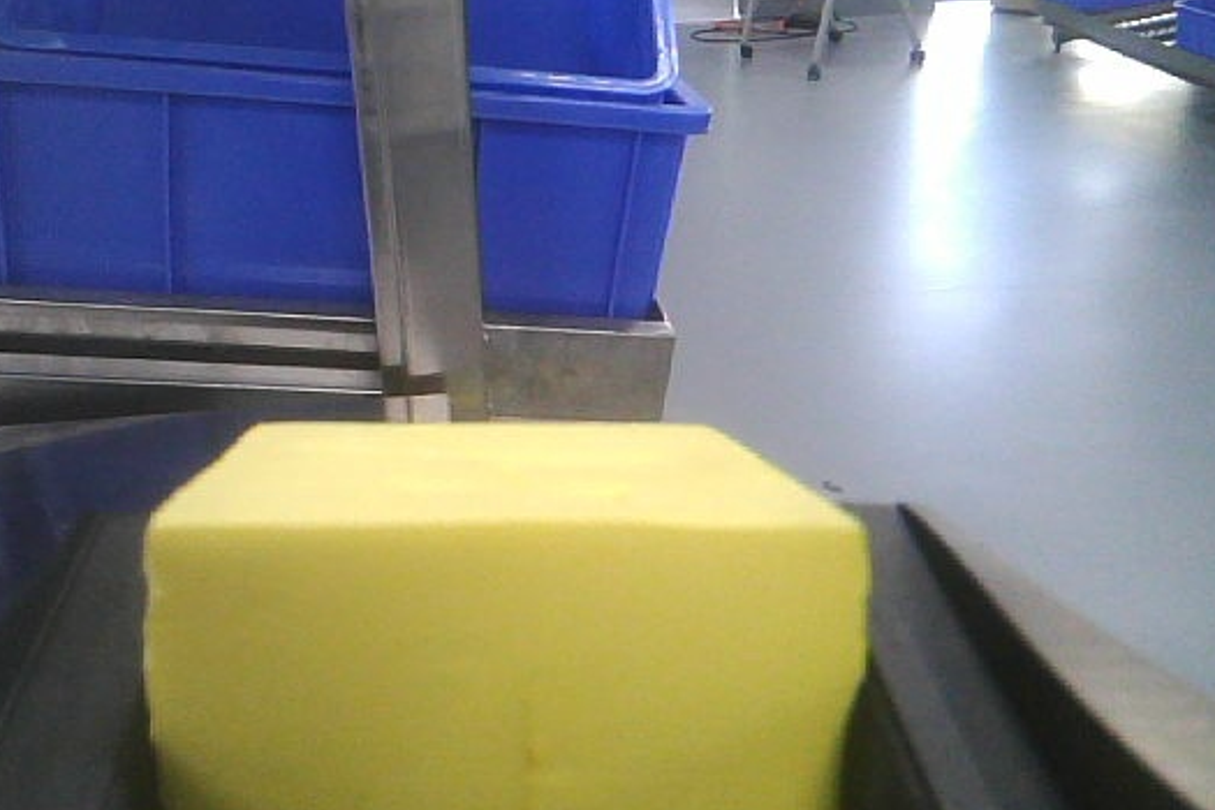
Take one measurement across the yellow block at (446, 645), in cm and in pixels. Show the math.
Physical span ≈ 5.2 cm
Edge pixels: (149, 645), (864, 645)
Apparent span = 864 − 149 = 715 px
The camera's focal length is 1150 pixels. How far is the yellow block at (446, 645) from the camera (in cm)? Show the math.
Depth = focal length × physical span / apparent span = 1150 × 5.2 / 715 = 8.4 cm
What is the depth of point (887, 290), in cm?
248.5
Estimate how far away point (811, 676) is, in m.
0.086
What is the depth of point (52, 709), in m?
0.083
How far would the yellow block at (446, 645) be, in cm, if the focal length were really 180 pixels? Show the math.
Depth = focal length × physical span / apparent span = 180 × 5.2 / 715 = 1.3 cm
